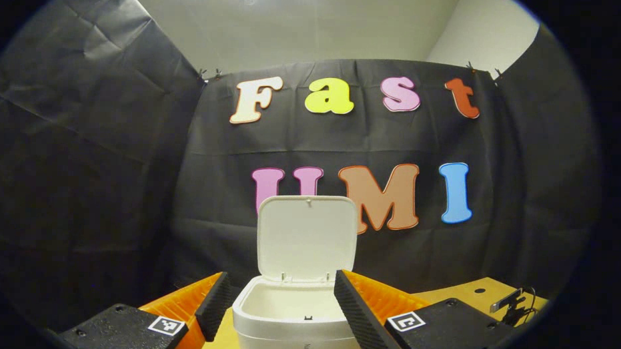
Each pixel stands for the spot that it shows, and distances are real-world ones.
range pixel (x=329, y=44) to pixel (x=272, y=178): 173.2 centimeters
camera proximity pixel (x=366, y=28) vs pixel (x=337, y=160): pixel (x=337, y=160)
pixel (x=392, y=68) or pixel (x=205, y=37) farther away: pixel (x=205, y=37)
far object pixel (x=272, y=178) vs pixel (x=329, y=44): pixel (x=329, y=44)
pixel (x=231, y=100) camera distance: 98.7 centimeters
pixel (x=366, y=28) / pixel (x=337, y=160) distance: 166.6 centimeters
